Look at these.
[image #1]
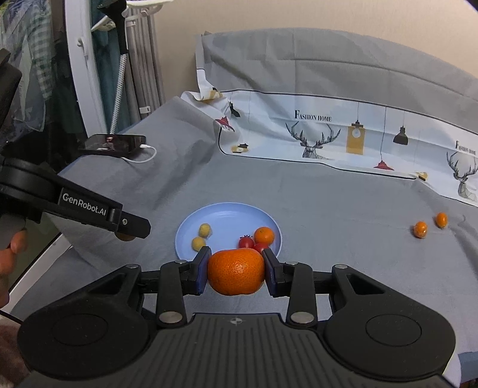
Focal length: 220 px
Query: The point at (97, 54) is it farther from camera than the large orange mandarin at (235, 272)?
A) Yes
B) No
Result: A
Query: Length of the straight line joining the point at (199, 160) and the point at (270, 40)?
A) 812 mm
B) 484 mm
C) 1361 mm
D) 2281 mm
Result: B
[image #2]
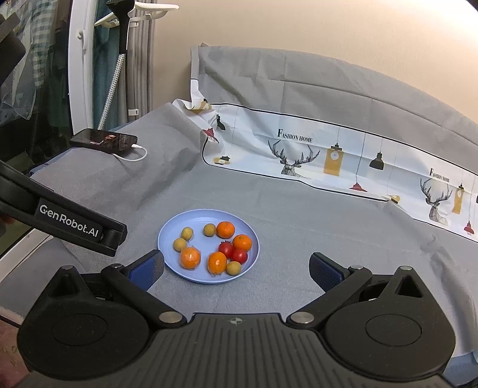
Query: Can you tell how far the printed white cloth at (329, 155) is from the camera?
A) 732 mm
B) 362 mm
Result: A
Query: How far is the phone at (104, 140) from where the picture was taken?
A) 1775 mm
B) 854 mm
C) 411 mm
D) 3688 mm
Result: C
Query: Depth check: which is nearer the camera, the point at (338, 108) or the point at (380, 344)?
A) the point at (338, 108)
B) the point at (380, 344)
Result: B
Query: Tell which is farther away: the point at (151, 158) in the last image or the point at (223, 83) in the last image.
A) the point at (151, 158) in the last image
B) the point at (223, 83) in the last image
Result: B
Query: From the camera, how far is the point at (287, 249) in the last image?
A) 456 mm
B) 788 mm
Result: A
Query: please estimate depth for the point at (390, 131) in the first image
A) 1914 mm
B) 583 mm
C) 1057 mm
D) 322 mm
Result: B
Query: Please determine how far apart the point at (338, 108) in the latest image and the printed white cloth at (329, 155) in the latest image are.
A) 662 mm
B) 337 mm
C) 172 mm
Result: C
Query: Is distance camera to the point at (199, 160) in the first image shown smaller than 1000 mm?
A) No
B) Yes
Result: B
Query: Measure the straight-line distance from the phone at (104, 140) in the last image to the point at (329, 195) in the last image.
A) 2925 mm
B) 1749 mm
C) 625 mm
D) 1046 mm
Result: C
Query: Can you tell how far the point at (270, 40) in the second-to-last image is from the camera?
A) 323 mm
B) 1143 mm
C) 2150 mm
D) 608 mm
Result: D
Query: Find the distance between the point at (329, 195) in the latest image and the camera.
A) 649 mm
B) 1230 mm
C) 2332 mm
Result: A
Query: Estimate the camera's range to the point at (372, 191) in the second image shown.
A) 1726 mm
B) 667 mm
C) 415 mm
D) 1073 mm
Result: B
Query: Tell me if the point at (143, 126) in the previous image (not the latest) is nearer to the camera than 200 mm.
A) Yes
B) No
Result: B
